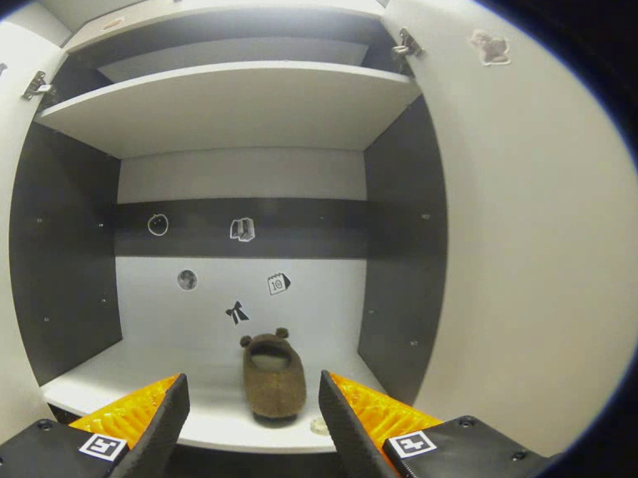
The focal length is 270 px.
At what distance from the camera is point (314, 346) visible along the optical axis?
1.575ft

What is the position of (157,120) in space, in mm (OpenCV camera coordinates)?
(-221, -212, 304)

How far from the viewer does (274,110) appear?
1.097 feet

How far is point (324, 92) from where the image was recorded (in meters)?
0.289

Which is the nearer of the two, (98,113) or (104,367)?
(98,113)

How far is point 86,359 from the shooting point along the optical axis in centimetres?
27.8

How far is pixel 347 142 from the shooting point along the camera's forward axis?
46.7 centimetres

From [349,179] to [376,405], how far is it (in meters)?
0.466

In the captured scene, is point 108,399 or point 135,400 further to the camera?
point 108,399

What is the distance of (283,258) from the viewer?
48.1cm

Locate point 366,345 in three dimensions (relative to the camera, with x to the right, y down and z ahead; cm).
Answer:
(9.6, 21.3, 44.6)

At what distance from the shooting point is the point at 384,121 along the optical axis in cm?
36.3

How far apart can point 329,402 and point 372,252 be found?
380 mm

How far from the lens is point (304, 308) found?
482 millimetres

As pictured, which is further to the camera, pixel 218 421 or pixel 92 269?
pixel 92 269

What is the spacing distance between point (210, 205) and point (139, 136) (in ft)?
0.656

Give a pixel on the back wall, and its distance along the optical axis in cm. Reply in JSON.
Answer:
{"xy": [238, 286], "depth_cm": 46.4}

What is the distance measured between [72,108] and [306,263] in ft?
1.595
